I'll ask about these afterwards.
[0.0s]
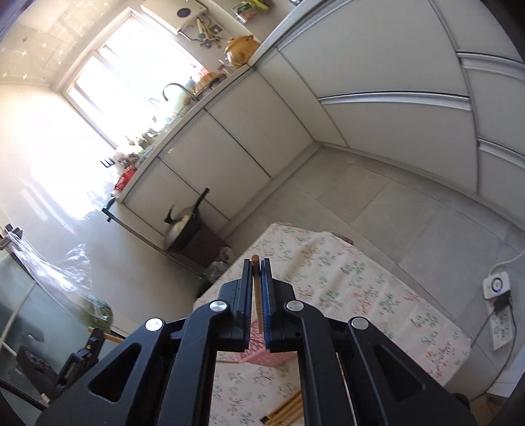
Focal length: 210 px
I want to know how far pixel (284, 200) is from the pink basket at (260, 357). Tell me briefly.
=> Close to 105.1 centimeters.
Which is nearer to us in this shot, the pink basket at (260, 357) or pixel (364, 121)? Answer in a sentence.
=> It looks like the pink basket at (260, 357) is nearer.
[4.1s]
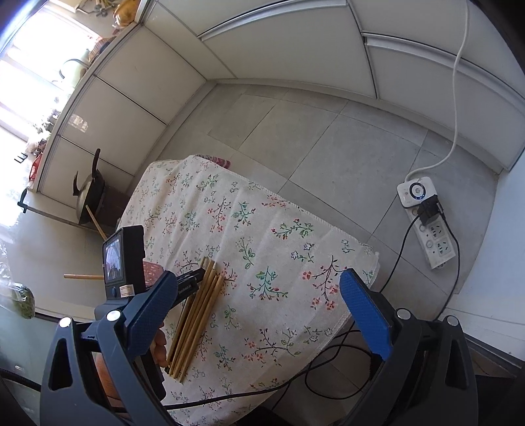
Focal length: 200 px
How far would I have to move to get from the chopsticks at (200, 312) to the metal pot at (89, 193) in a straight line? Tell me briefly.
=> Just about 95.4 centimeters.
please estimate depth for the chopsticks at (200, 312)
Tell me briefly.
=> 28.5 centimeters from the camera.
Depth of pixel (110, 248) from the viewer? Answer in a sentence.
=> Pixel (110, 248) sits about 19.7 centimeters away.
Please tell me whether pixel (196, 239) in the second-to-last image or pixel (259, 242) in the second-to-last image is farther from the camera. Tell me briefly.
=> Pixel (196, 239) in the second-to-last image, I'd say.
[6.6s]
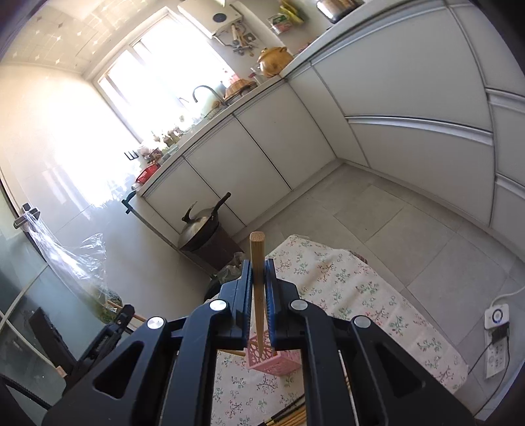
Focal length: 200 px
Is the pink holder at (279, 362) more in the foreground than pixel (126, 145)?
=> Yep
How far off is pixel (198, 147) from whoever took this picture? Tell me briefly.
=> Roughly 115.7 centimeters from the viewpoint.
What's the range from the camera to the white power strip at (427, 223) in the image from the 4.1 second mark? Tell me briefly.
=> Roughly 32.2 centimeters.
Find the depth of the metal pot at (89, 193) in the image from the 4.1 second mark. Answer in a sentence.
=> The metal pot at (89, 193) in the image from the 4.1 second mark sits about 76.2 centimeters away.
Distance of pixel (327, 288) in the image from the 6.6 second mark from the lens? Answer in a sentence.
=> I'd say 45.9 centimeters.
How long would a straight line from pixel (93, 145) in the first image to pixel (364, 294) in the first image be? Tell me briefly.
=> Roughly 195.9 centimeters in a straight line.
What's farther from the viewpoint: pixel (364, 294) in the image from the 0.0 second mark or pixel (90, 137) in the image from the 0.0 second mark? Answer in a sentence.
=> I'd go with pixel (90, 137) in the image from the 0.0 second mark.
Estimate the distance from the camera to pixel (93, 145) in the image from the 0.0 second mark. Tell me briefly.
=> 121.3 centimeters from the camera.
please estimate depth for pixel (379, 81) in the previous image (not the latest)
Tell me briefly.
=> Roughly 35.9 centimeters.
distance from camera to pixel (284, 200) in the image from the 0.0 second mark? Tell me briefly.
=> Maybe 130.1 centimeters.
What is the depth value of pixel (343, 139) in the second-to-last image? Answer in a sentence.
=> Its depth is about 54.9 centimeters.
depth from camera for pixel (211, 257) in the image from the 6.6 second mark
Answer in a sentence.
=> Pixel (211, 257) in the image from the 6.6 second mark sits about 116.7 centimeters away.
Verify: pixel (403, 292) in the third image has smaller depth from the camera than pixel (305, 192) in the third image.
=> Yep
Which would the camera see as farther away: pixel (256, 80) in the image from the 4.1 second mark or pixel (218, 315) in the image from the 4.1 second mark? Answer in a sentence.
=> Pixel (256, 80) in the image from the 4.1 second mark is deeper.
